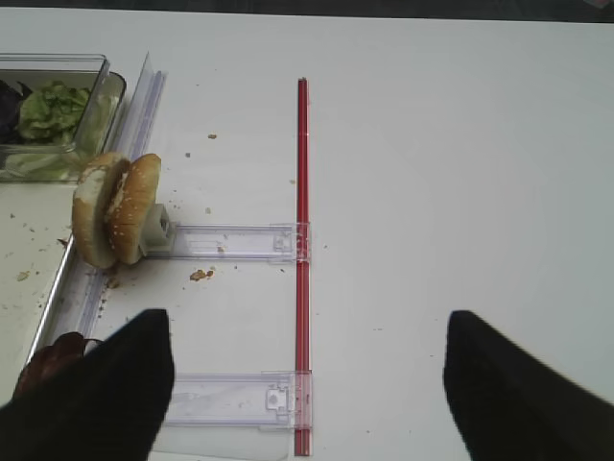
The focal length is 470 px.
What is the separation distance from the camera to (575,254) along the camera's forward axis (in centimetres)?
41.3

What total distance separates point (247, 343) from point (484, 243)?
0.733 ft

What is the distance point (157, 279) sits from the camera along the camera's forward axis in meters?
0.381

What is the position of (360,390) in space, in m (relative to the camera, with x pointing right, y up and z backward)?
(0.036, -0.124, -0.335)

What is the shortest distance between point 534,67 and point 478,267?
1.033 feet

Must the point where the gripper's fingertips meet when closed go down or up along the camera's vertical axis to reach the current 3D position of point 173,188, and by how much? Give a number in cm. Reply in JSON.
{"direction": "up", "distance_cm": 5.9}

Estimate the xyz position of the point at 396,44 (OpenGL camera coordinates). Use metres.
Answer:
(0.111, 0.218, -0.599)

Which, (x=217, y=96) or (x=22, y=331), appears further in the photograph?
(x=217, y=96)

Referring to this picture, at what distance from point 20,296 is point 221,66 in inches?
12.94

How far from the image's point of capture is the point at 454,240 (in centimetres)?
41.7

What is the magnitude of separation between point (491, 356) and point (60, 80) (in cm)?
51.2

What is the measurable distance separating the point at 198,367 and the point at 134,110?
0.966 feet

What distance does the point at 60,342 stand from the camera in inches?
11.53

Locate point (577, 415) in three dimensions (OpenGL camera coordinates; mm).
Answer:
(41, -31, -73)

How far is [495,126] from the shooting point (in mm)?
511

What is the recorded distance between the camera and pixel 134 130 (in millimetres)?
486

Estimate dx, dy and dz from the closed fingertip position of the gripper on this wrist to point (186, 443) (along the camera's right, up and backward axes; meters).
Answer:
(-0.081, -0.116, -0.191)

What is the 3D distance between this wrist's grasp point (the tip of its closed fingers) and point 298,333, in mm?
246

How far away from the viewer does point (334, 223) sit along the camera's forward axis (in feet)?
1.390

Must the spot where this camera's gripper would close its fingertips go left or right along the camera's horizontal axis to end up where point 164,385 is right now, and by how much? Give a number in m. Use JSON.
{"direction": "left", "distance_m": 0.035}

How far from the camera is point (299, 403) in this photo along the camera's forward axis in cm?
32.7

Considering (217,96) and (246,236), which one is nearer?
(246,236)

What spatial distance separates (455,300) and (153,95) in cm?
38.0

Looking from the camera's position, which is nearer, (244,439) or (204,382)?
(244,439)

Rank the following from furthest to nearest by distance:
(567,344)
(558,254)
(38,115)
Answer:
(38,115) → (558,254) → (567,344)

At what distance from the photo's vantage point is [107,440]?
8.6 centimetres

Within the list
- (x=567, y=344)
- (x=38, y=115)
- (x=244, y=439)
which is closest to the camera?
(x=244, y=439)
